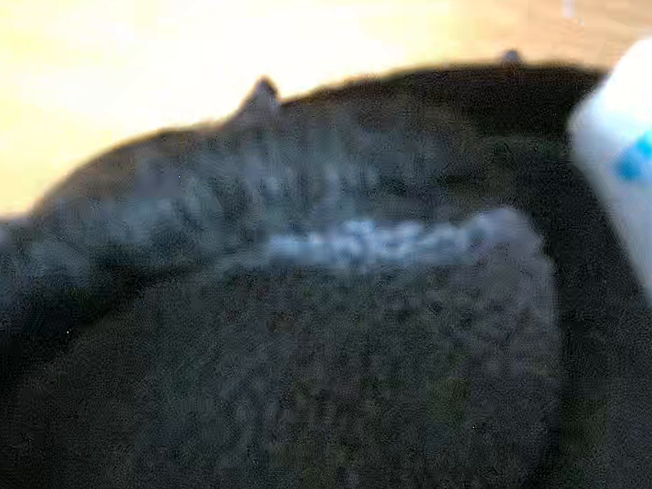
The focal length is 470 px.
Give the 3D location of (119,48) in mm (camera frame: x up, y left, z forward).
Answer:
(140, 162, 377)

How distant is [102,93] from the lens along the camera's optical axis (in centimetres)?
37.8

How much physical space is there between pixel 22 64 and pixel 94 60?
0.093 metres

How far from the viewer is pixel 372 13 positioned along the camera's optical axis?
0.976 feet

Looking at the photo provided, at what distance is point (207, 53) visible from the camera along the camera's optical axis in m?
0.342

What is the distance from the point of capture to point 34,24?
42.2cm

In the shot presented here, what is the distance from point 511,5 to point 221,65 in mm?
182

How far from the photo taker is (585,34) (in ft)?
0.826

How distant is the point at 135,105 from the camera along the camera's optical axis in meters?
0.362

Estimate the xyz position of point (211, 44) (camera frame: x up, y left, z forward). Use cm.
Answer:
(12.8, 8.1, 34.1)

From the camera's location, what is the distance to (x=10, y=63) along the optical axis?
1.406 ft

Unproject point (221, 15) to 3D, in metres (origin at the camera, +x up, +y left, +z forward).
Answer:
(0.146, 0.073, 0.341)

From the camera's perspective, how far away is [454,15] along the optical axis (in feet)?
0.913

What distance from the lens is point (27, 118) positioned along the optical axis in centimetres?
41.1
